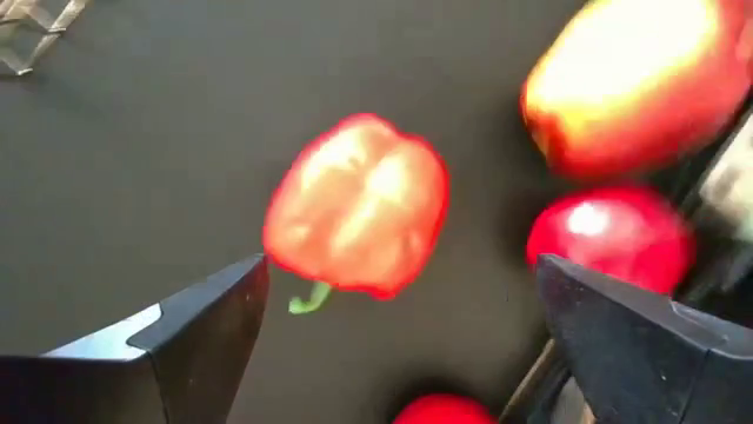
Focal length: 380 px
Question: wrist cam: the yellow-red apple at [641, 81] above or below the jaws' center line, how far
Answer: Estimate: 2.0 inches up.

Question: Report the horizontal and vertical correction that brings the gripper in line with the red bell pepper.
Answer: Move 0.7 inches to the left and 0.0 inches up to align with the red bell pepper.

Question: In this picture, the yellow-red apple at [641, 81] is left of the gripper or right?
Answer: From what I can see, right.

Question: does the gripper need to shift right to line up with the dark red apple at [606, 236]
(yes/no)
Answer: yes

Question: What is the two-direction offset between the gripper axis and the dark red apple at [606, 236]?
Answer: To center the dark red apple at [606, 236] on the tool axis, the gripper moves 4.1 inches to the right and 0.8 inches down.

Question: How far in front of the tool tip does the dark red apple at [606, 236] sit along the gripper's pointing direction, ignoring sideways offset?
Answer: 3.0 inches from the fingertips.

